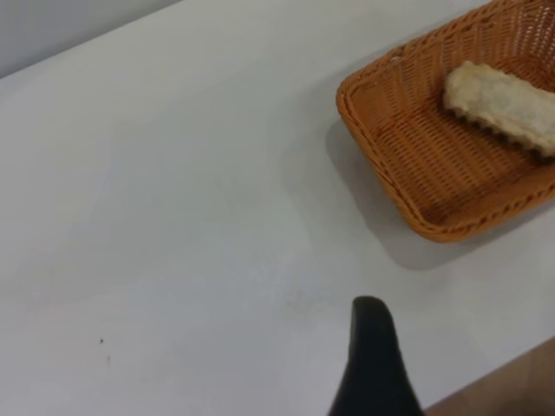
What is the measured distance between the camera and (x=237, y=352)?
50.5 cm

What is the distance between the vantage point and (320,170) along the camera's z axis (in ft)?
1.907

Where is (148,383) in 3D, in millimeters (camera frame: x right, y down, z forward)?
(-126, 159, 500)

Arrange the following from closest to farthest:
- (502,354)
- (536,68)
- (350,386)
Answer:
(350,386), (502,354), (536,68)

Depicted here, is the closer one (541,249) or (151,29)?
(541,249)

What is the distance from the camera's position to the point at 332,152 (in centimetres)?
59.0

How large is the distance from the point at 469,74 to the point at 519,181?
4.84 inches

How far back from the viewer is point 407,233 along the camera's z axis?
542 millimetres

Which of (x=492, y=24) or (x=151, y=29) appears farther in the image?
(x=151, y=29)

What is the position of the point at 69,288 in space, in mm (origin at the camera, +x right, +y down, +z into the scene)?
(-218, 76, 546)

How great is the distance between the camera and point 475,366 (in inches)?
19.05

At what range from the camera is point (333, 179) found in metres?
0.575

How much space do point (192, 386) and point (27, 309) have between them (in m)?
0.189

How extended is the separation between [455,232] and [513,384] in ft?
0.500

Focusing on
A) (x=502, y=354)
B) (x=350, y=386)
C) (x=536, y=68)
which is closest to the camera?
(x=350, y=386)

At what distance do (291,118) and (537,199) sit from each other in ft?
0.898

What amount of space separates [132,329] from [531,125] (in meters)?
0.445

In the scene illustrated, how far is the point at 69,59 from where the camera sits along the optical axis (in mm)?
680

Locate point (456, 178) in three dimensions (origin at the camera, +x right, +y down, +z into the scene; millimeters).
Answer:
(180, -36, 556)

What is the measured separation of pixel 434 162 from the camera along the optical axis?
565 mm

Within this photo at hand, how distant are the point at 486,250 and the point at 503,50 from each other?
0.744 ft

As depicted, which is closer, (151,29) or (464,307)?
(464,307)

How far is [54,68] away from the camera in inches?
26.62
